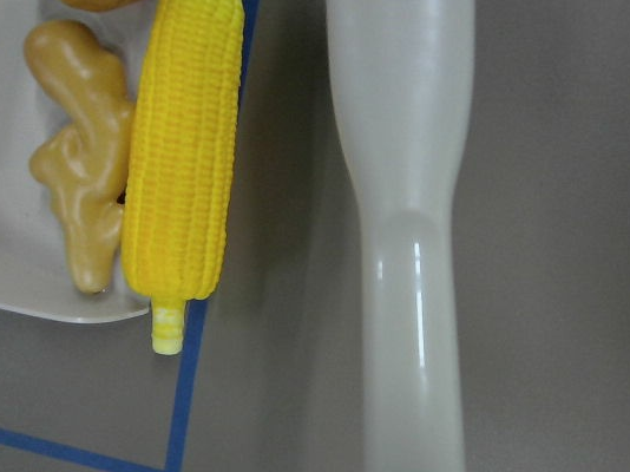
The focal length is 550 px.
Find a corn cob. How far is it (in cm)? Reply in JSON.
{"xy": [186, 116], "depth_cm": 25.1}
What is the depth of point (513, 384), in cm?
29.6
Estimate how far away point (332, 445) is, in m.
0.312
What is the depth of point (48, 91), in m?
0.274
